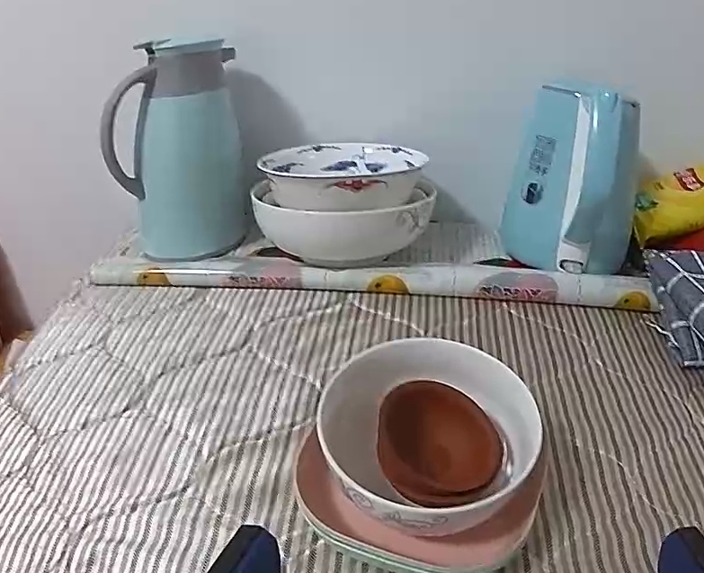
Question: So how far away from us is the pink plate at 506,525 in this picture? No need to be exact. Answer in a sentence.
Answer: It's about 26 cm away.

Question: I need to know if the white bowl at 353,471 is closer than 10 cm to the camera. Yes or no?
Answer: no

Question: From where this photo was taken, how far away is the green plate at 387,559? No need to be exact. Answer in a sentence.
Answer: I'd estimate 26 cm.

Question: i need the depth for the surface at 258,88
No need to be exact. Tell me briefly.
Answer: Looks like 66 cm.

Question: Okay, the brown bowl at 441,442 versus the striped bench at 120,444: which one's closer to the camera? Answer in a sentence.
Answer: The nearer one is the brown bowl.

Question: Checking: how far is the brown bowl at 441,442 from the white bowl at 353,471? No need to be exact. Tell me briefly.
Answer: Best guess: 5 cm.

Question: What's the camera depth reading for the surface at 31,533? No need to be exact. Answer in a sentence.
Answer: The surface at 31,533 sits about 31 cm away.

